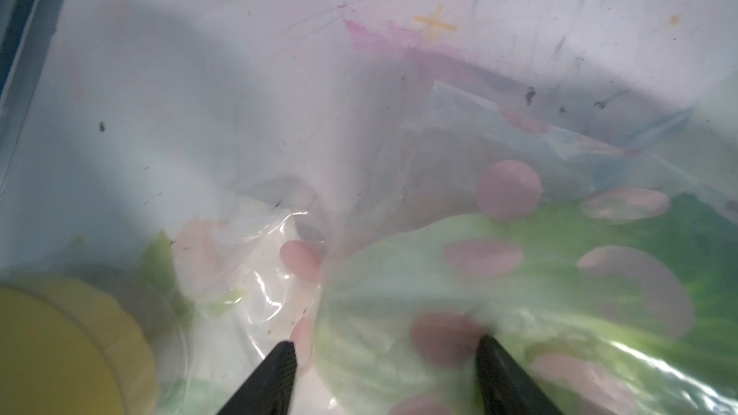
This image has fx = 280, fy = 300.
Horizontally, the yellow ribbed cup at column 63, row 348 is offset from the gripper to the left.
